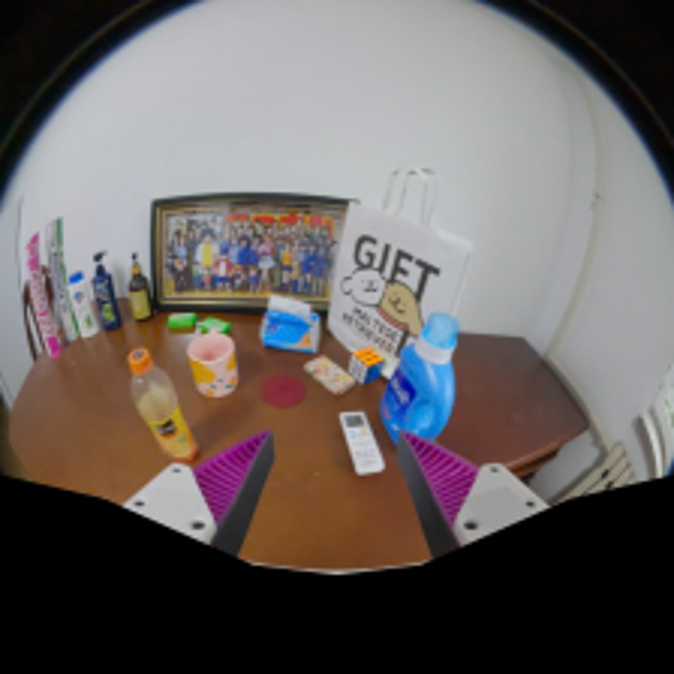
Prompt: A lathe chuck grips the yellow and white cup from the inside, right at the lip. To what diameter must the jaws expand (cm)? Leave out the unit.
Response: 8.8

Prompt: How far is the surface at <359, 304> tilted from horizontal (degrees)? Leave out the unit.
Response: 88

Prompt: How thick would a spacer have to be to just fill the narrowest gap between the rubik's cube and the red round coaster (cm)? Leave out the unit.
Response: 11.2

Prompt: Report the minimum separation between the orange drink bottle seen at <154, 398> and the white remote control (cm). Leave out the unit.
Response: 25.3

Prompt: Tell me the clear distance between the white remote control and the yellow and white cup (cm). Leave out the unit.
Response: 21.2

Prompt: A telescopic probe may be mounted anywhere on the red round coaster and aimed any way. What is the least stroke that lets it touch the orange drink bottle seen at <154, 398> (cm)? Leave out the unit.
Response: 17.5

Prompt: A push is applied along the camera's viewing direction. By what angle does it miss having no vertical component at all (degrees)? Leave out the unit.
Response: 34

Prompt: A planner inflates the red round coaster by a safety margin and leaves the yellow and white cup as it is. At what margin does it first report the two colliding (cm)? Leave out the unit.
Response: 5.2

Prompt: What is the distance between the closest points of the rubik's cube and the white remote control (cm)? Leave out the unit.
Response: 10.2

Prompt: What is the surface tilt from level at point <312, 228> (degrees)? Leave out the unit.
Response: 77

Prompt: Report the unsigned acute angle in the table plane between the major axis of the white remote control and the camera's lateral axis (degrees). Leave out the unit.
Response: 75

